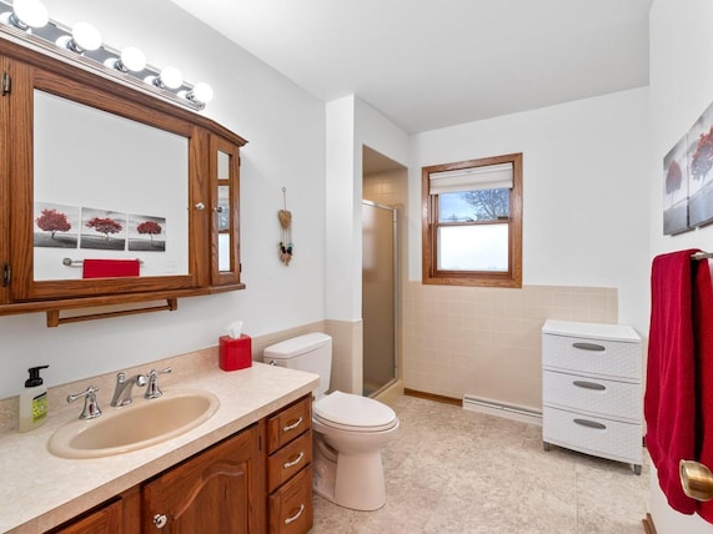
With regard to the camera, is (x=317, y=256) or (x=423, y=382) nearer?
(x=317, y=256)

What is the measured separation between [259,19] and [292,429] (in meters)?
1.91

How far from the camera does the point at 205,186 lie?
1610 millimetres

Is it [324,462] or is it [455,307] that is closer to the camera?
[324,462]

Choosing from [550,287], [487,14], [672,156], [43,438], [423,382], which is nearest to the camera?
[43,438]

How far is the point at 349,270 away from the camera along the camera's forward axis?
98.1 inches

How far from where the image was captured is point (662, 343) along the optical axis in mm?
1106

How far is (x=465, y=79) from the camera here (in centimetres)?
233

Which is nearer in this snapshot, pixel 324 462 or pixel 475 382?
pixel 324 462

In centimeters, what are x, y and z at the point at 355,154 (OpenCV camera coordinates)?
(-1, -80, 250)

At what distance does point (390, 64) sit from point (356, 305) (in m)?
1.56

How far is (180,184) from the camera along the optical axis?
1.54m

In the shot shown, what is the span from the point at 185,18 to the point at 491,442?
3.08 meters

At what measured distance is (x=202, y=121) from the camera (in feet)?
5.16

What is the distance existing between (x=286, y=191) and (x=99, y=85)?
43.7 inches

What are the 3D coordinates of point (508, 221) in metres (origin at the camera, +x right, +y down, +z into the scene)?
(1.26, -0.38, 2.98)

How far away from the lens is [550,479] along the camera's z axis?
6.79 ft

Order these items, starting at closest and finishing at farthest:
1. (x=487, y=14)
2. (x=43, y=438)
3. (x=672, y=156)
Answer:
(x=43, y=438)
(x=672, y=156)
(x=487, y=14)

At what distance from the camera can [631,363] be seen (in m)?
2.14

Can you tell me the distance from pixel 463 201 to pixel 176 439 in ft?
9.30

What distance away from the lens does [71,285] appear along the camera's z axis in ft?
3.82

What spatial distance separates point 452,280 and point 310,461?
2016 millimetres

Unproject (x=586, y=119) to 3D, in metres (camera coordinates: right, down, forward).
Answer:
(1.68, -1.08, 2.64)
